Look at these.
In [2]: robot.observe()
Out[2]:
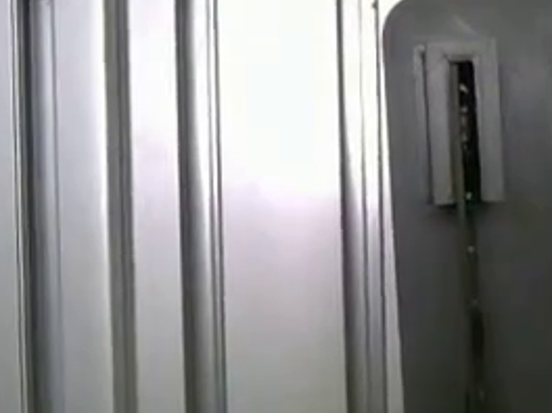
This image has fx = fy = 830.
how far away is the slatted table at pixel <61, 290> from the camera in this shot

Around 218 millimetres.

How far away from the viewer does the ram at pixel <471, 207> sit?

Around 181 millimetres.

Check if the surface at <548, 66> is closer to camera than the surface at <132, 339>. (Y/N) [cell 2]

Y.

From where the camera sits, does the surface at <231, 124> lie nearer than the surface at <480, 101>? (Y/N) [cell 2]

N.

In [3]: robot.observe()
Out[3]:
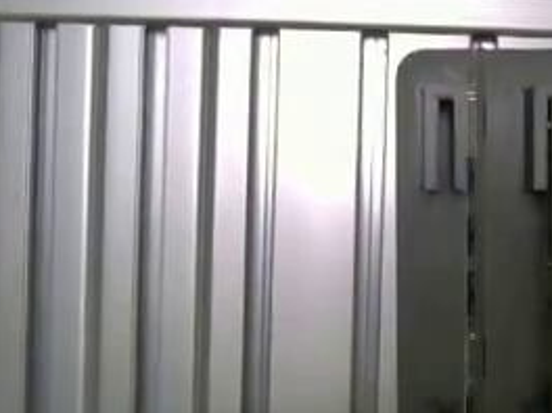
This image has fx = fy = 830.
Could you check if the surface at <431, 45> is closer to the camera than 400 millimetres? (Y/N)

Y.

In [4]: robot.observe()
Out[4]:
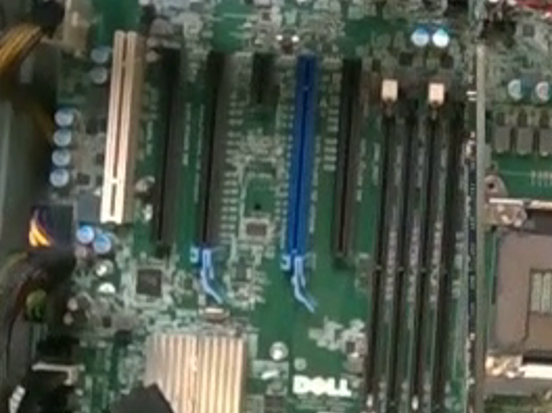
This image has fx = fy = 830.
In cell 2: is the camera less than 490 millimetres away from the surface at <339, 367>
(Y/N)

Y.

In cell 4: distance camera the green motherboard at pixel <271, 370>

Around 389 millimetres.

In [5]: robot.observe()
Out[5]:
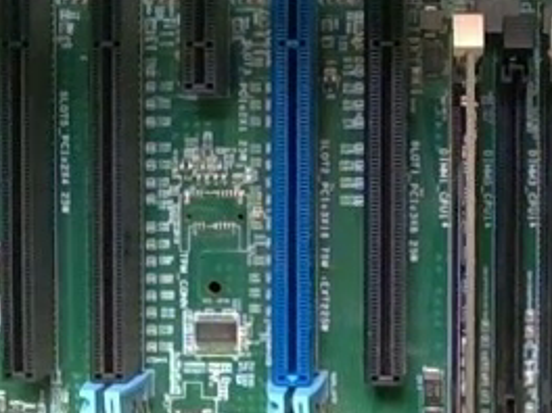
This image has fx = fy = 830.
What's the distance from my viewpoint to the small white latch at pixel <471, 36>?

Around 166 millimetres.

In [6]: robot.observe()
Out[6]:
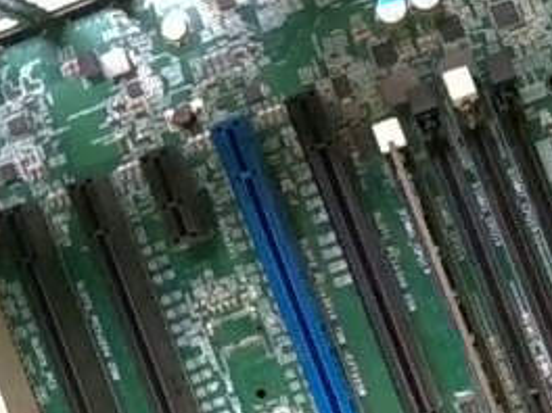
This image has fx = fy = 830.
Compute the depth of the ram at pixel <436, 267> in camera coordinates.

Around 211 millimetres.

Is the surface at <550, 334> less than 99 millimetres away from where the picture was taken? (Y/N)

N.

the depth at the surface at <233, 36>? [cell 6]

Around 225 millimetres.

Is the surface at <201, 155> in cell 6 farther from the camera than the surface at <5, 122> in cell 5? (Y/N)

Y.

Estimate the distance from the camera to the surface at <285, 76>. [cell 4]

Around 385 millimetres.

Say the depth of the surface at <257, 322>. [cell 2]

Around 210 millimetres.

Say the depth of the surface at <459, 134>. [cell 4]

Around 372 millimetres.

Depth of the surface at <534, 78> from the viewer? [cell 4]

Around 367 millimetres.

